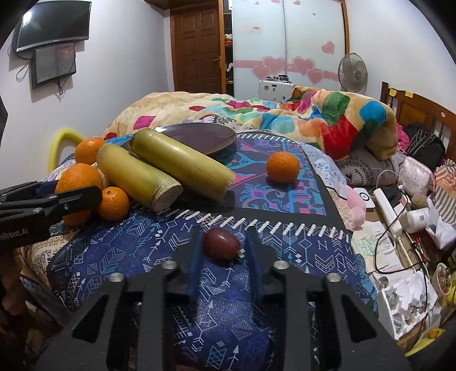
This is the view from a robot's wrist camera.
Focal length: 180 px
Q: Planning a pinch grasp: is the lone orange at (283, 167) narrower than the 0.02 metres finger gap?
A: No
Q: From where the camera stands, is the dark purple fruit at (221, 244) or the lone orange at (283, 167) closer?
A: The dark purple fruit
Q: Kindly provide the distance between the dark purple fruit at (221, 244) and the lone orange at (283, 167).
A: Around 4.1 inches
